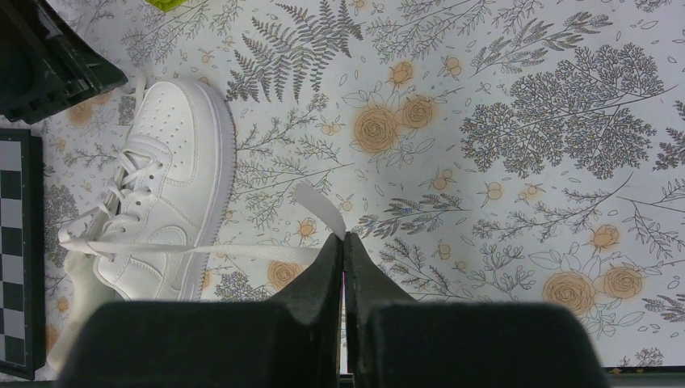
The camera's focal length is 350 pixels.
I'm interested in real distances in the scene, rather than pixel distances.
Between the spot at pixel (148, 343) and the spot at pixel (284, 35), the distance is 36.4 cm.
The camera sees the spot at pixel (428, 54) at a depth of 31.3 cm.
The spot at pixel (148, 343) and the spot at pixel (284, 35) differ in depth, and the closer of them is the spot at pixel (148, 343).
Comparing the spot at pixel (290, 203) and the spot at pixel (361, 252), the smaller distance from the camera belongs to the spot at pixel (361, 252).
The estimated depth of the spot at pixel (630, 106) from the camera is 27.5 cm.
